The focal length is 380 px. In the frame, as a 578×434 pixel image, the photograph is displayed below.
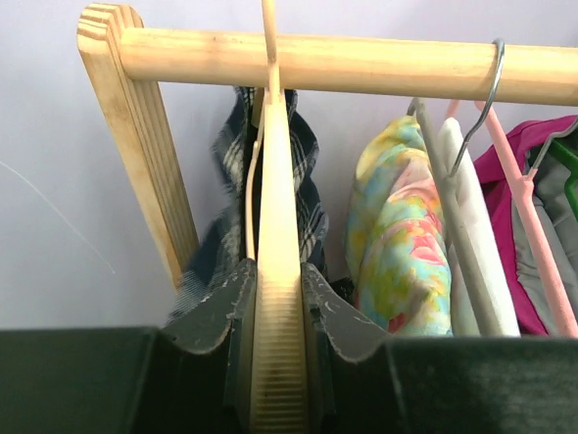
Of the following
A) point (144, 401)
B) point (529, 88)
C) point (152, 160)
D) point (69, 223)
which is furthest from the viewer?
point (69, 223)

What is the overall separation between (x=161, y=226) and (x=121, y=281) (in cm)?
30.1

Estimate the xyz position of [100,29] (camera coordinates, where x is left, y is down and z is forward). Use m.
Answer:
(0.095, -0.094, 0.190)

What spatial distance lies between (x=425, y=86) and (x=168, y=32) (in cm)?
13.8

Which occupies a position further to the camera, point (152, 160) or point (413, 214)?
point (413, 214)

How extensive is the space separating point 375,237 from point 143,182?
0.19m

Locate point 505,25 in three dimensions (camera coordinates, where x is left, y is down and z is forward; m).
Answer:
(-0.275, -0.243, 0.483)

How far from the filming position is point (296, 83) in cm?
20.1

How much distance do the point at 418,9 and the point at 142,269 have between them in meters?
0.48

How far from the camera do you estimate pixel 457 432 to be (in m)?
0.03

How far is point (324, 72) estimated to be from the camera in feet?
0.64

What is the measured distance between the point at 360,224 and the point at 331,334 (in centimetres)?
30.8

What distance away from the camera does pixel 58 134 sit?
14.25 inches

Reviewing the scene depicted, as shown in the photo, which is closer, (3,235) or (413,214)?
(413,214)

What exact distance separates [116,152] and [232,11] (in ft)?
0.60

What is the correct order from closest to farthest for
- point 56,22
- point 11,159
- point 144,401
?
point 144,401, point 56,22, point 11,159

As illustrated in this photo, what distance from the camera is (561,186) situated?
328 millimetres

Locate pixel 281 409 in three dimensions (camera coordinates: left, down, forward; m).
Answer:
(0.002, 0.050, 0.099)

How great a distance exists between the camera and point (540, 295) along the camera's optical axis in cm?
30.1

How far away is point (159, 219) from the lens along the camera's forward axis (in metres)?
0.28

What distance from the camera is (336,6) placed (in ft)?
1.28

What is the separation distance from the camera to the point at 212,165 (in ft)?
1.52

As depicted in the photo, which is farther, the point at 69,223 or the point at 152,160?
the point at 69,223
